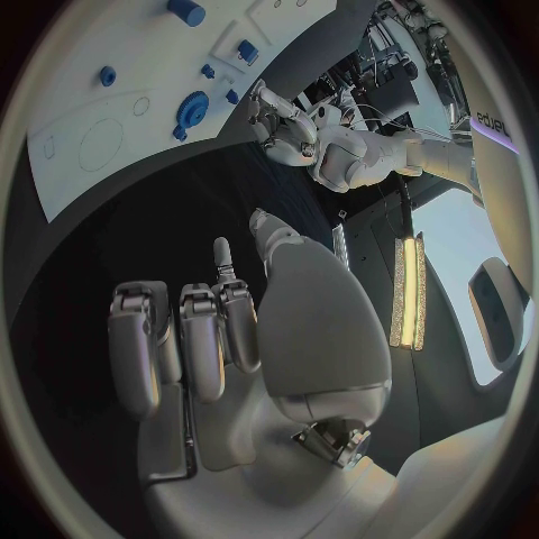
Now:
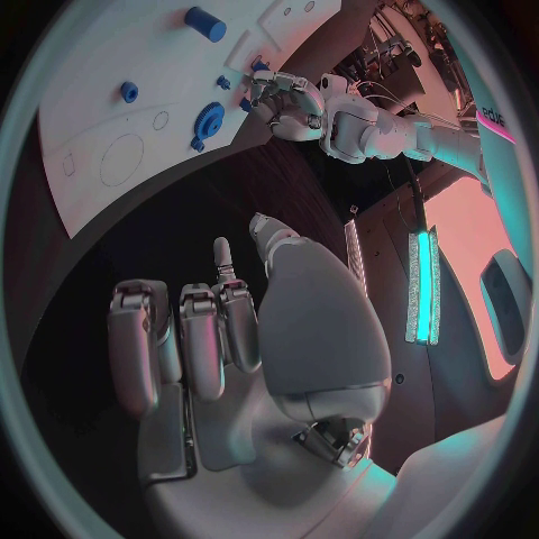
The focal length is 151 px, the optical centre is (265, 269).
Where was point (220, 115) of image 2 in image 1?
[204, 104]
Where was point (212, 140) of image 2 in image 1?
[196, 131]
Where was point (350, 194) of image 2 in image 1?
[339, 199]
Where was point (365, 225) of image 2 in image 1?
[353, 230]
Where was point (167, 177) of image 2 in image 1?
[149, 166]
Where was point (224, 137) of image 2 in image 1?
[209, 129]
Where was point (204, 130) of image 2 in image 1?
[187, 119]
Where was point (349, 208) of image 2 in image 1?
[338, 212]
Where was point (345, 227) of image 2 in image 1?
[333, 231]
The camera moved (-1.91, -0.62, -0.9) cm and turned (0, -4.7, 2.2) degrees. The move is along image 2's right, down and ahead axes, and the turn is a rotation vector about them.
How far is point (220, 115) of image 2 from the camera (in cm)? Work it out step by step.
In image 1: (204, 104)
Lens distortion: too large to triangulate
Depth by eye: about 20.3 cm
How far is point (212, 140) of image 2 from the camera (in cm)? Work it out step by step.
In image 1: (196, 131)
Lens distortion: too large to triangulate
Depth by eye: about 27.6 cm
